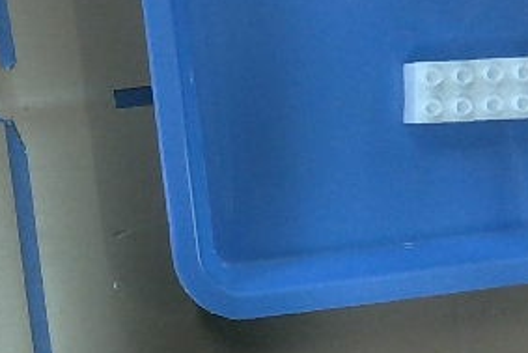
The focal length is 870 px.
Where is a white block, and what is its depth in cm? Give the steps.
Location: (454, 88)
Edges: (467, 61), (470, 121)
Apparent span = sqrt((470 - 467)^2 + (121 - 61)^2) = 60 px
Real span: about 3.1 cm
Depth = focal length * real span / apparent span = 870 * 3.1 / 60 = 45.0 cm
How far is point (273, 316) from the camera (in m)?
0.49
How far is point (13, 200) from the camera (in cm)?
47.8
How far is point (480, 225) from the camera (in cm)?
48.6
